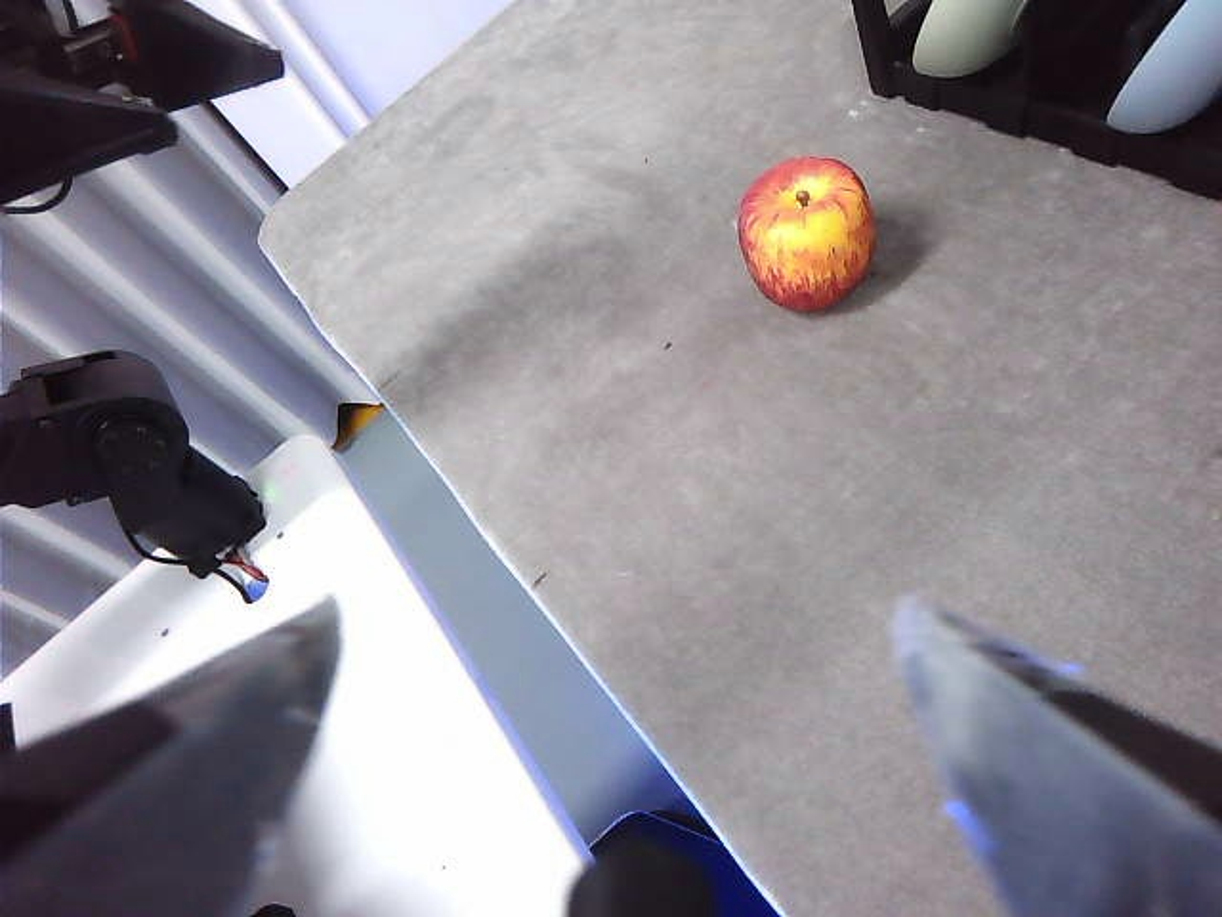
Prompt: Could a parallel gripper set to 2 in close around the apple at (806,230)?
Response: no

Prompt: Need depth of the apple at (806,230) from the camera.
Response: around 42.8 cm

